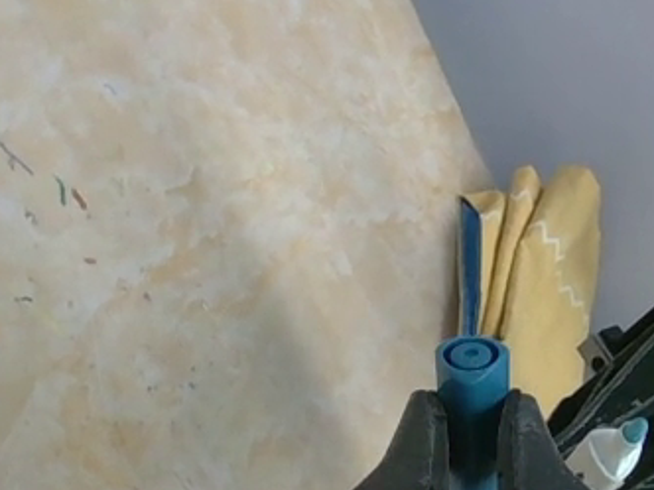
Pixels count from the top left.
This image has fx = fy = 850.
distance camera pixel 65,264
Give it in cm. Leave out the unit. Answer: 36.6
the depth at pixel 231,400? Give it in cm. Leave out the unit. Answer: 39.6
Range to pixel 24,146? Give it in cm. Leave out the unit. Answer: 37.4
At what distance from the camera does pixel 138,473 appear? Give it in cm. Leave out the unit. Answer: 35.1
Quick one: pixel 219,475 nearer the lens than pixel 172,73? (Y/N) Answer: Y
